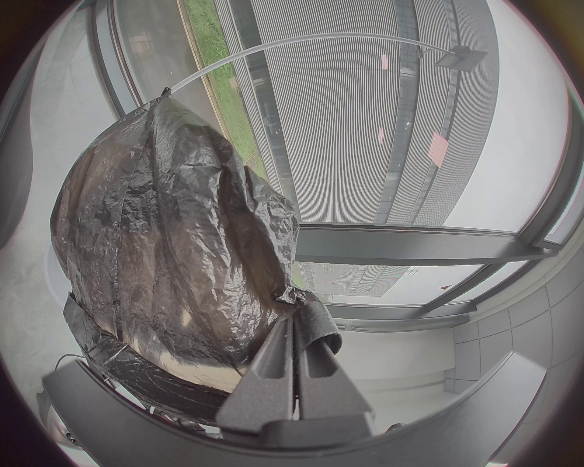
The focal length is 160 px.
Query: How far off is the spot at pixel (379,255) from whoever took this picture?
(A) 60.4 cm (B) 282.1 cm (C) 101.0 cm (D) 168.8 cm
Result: A
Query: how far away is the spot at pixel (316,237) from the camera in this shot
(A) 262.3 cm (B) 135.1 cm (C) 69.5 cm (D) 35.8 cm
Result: C
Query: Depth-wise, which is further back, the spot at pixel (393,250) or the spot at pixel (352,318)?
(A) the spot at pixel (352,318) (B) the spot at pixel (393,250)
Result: A
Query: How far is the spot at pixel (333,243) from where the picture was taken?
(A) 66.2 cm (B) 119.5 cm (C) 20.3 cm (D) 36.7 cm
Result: A
